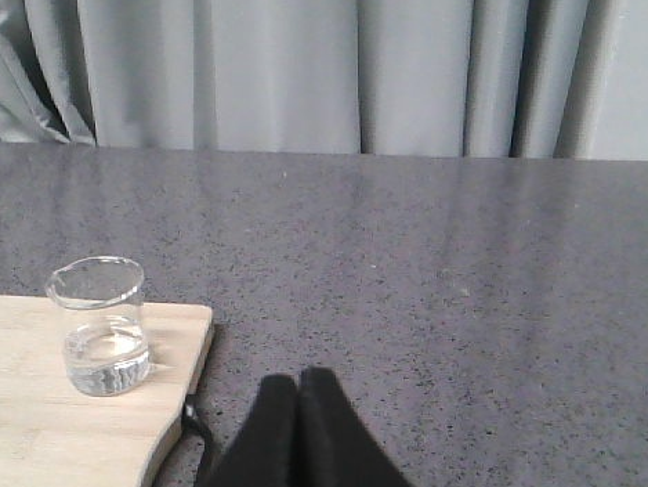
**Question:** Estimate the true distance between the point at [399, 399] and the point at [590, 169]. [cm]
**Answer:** around 42.6cm

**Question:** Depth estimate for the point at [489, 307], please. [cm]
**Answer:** around 47.6cm

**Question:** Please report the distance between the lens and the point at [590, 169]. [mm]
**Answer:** around 708mm

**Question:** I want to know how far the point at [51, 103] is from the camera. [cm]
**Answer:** around 72.5cm

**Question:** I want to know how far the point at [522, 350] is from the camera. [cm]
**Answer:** around 43.4cm

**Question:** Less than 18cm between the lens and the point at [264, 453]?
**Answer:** yes

